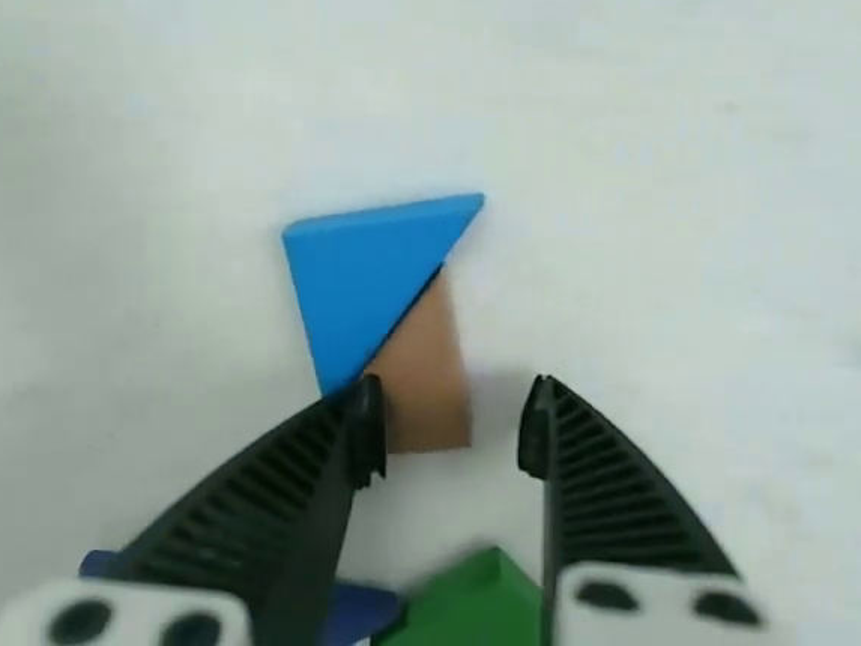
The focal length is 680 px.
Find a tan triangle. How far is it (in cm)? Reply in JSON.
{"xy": [419, 367], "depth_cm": 12.2}
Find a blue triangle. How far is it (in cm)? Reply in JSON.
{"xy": [362, 263], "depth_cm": 11.5}
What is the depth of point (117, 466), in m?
0.14
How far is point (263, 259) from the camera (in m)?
0.12
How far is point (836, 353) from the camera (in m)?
0.12
